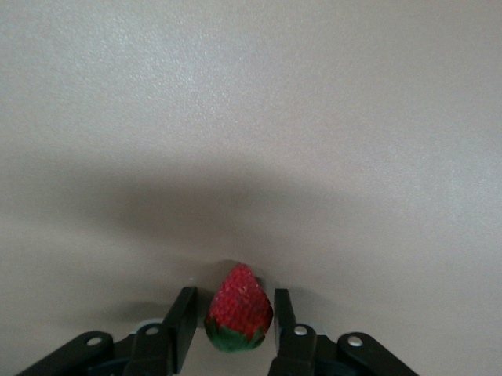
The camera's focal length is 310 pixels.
> Is the red strawberry small enough across to fit a 1 centimetre opening?
No
